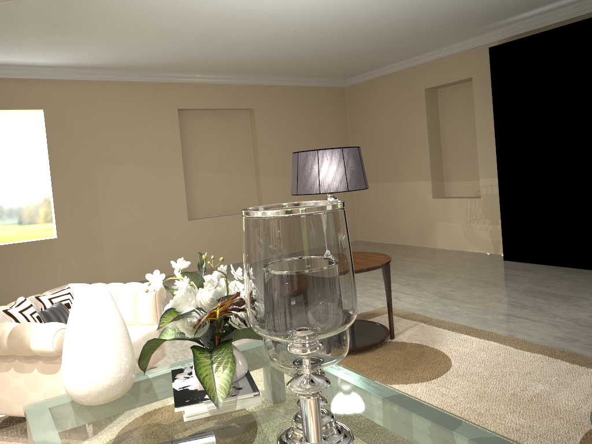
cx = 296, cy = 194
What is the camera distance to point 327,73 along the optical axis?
6.87 meters

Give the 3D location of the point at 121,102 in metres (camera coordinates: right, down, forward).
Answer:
(-1.95, -1.03, 5.72)

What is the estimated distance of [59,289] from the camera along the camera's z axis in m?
2.78

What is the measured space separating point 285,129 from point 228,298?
529 centimetres

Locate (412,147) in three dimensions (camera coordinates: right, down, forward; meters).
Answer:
(1.47, -0.60, 6.45)

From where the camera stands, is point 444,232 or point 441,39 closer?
point 441,39

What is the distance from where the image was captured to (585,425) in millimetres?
1943

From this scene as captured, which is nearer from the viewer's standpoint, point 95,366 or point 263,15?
point 95,366

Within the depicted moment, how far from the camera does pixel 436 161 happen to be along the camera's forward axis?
6.29m

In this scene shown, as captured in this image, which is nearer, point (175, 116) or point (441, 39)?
point (441, 39)

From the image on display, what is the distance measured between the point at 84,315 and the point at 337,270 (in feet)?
3.61

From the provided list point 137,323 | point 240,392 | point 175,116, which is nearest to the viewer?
point 240,392

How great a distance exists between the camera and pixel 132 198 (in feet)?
18.9

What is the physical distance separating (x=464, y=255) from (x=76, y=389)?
467 centimetres

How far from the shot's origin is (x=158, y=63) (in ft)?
18.1

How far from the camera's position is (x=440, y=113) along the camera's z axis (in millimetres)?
6314

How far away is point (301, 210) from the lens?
3.46ft

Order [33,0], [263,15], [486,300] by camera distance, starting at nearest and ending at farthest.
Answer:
[33,0]
[486,300]
[263,15]

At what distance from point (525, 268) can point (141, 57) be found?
427 centimetres

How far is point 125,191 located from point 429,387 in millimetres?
4289

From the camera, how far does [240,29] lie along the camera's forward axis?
451 cm

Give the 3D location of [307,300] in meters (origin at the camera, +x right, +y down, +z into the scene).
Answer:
(0.02, 0.22, 1.05)

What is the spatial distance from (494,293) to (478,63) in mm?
2709
